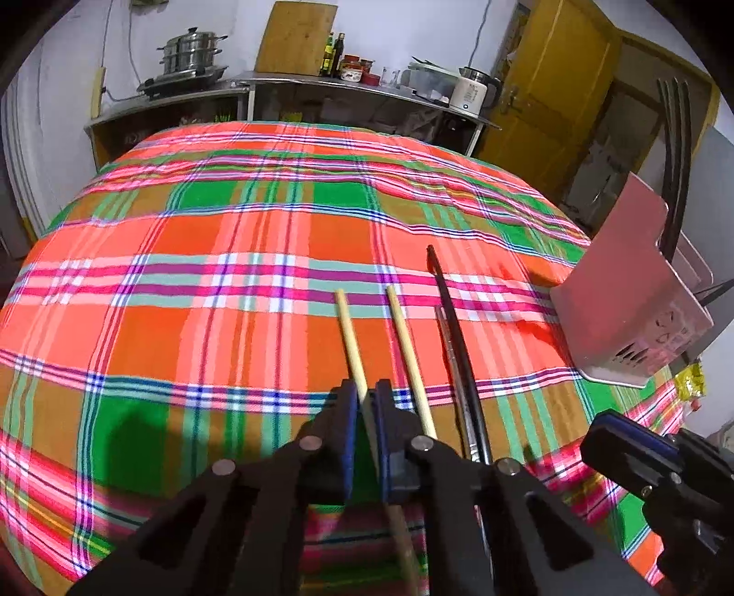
Prompt: Which one is more in the foreground, the black chopstick located at (452, 330) or the spot at (206, 180)? Answer in a sentence.
Response: For the black chopstick located at (452, 330) versus the spot at (206, 180), closer to the camera is the black chopstick located at (452, 330).

Prompt: camera to the spot at (572, 389) distance pls
Answer in a sentence.
Response: From the lens, the spot at (572, 389) is about 15.5 centimeters away.

Prompt: Would you say the white kettle located at (472, 90) lies more than 200 centimeters from where the camera is?
Response: no

